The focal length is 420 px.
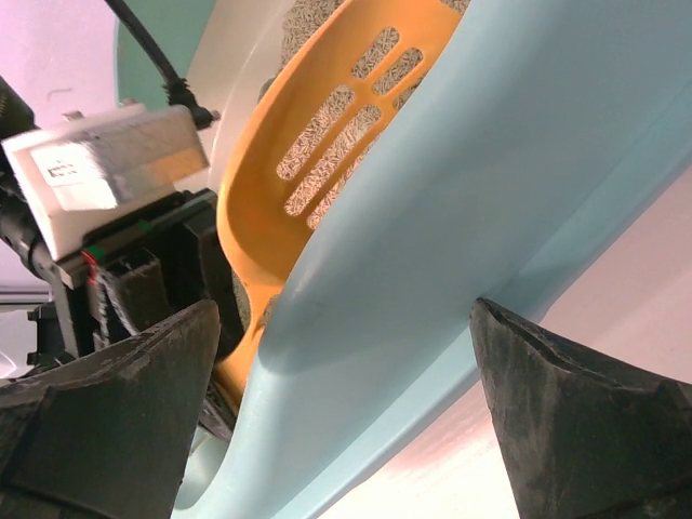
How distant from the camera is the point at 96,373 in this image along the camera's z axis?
0.274ft

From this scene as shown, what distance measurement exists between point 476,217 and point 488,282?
3.2 cm

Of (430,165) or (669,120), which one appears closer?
(430,165)

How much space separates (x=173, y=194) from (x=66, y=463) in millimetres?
145

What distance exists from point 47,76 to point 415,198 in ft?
2.17

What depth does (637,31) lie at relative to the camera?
0.10m

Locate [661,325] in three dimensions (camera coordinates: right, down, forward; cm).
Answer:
(14.0, 3.0, 18.8)

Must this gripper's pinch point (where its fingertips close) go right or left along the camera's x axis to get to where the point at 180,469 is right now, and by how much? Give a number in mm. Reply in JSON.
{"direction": "left", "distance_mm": 44}

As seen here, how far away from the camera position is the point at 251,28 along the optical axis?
0.34 m

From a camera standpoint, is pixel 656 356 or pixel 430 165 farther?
pixel 656 356

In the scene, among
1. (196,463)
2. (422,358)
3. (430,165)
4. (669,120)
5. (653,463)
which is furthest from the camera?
(196,463)

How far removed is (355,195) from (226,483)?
164mm

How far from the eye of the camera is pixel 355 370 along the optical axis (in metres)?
0.15

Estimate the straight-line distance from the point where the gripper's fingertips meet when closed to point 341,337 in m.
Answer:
0.02

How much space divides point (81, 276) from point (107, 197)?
53 millimetres

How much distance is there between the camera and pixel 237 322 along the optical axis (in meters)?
0.22

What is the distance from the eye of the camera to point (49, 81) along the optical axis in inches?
22.28

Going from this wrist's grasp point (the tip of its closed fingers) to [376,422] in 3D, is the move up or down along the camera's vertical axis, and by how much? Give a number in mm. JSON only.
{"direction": "down", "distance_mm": 54}

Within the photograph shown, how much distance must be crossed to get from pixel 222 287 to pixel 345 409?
87 millimetres

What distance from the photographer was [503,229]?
0.416 ft

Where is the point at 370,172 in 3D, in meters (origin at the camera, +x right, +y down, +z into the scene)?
(0.005, -0.022, 0.108)

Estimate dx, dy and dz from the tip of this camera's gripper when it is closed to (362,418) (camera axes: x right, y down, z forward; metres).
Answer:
(0.007, 0.050, 0.027)

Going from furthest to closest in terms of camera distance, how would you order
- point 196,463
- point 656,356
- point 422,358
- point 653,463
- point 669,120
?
point 196,463 > point 656,356 > point 422,358 > point 669,120 > point 653,463

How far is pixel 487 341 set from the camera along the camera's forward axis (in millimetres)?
133

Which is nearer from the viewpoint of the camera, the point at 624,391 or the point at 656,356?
the point at 624,391

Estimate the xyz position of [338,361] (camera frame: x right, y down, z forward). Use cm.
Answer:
(-0.4, 3.4, 14.2)

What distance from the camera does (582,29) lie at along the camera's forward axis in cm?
9.3
